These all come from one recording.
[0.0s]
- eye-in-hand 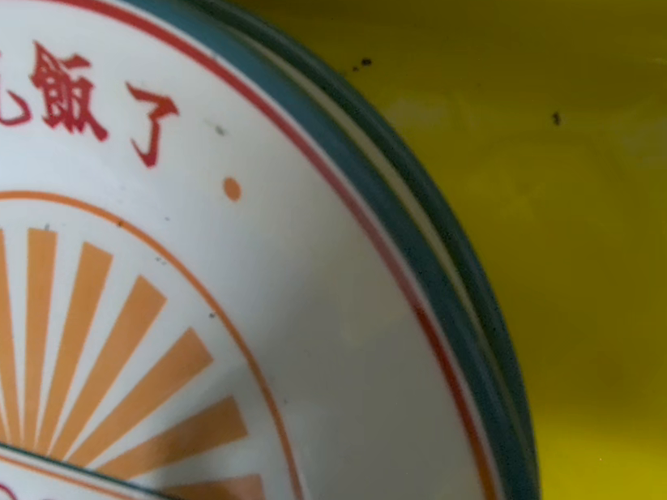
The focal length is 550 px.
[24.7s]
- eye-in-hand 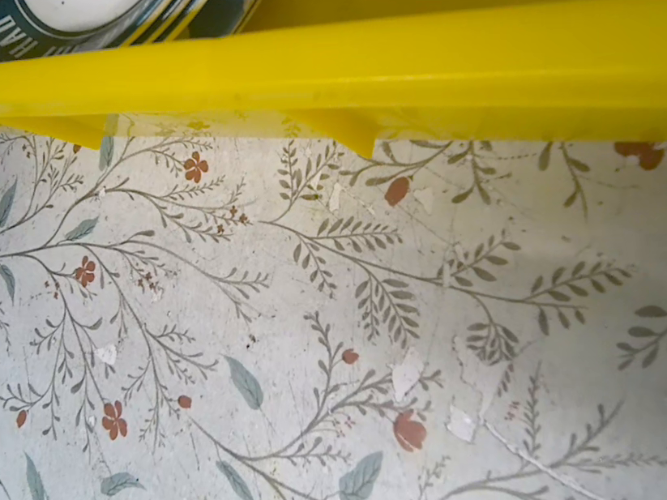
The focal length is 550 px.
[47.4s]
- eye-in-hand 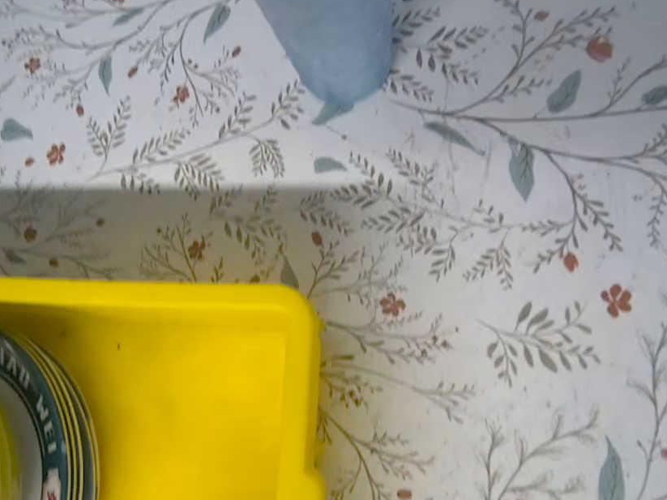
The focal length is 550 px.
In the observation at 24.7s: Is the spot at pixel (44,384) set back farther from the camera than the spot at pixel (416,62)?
Yes
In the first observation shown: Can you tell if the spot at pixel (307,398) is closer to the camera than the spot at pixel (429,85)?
Yes
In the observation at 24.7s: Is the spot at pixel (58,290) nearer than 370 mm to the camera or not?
Yes
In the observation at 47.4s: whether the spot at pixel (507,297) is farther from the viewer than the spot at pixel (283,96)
No
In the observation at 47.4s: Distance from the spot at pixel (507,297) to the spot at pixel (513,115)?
From the spot at pixel (513,115) to the spot at pixel (507,297) it is 110 mm.
